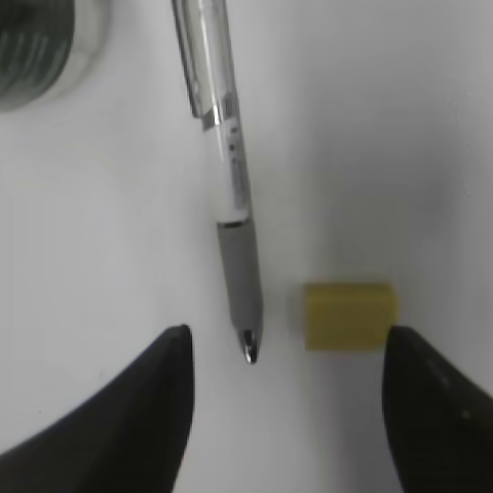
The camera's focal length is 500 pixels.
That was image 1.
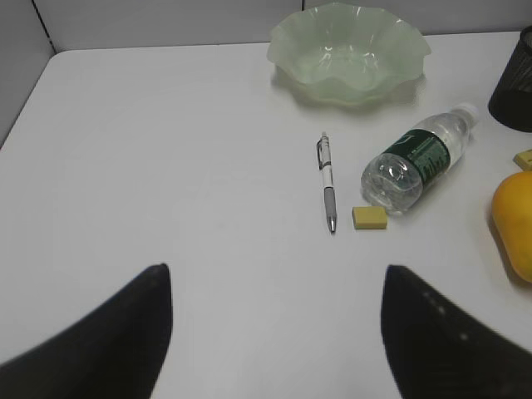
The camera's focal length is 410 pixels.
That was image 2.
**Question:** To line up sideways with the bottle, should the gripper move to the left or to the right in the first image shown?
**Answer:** left

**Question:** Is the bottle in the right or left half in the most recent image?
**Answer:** right

